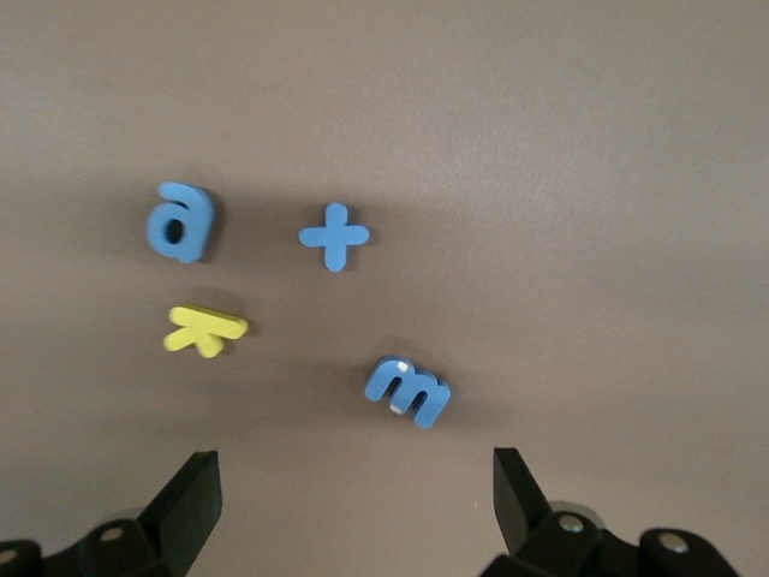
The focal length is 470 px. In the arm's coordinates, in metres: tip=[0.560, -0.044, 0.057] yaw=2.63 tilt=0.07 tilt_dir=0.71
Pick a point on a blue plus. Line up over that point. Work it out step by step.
Blue plus: pixel (334, 237)
Where the gripper would land: (366, 394)
Offset right in the picture: about -0.012 m
Offset up in the picture: about 0.075 m
Picture right, in the arm's axes = (cos(yaw), sin(yaw)) = (cos(2.63), sin(2.63)) = (-0.872, 0.490)
Picture up, in the arm's axes = (-sin(yaw), cos(yaw)) = (-0.490, -0.872)
Move = offset right * picture right + offset up * picture up = -0.012 * (-0.872, 0.490) + 0.075 * (-0.490, -0.872) = (-0.026, -0.071) m
Target = tip + move = (0.560, -0.044) + (-0.026, -0.071) = (0.534, -0.115) m
Length of the move = sqrt((-0.026)^2 + (-0.071)^2) = 0.076 m
Already lined up (within 0.02 m)? 0.076 >= 0.02, so no
